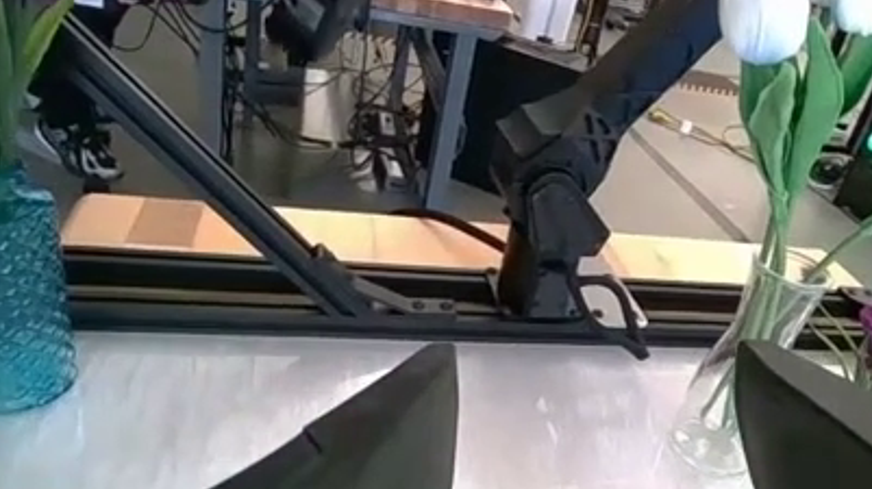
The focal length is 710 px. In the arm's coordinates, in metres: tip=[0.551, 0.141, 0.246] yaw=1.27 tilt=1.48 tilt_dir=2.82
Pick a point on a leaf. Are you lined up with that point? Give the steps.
Leaf: pixel (814, 131)
Going straight down, the gripper lands: below the image
Error right in the image ≈ 0.126 m
Error up in the image ≈ 0.225 m
Image right, in the arm's axes = (cos(yaw), sin(yaw)) = (cos(1.27), sin(1.27)) = (0.296, 0.955)
Image up, in the arm's axes = (-sin(yaw), cos(yaw)) = (-0.955, 0.296)
Move = error right × image right + error up × image up = 0.126 × (0.296, 0.955) + 0.225 × (-0.955, 0.296) = (-0.178, 0.187) m
Target = tip + move = (0.551, 0.141) + (-0.178, 0.187) = (0.373, 0.328) m
Distance to move = √((-0.178)² + 0.187²) = 0.258 m
Lined up (within 0.02 m)? 0.258 ≥ 0.02, so no
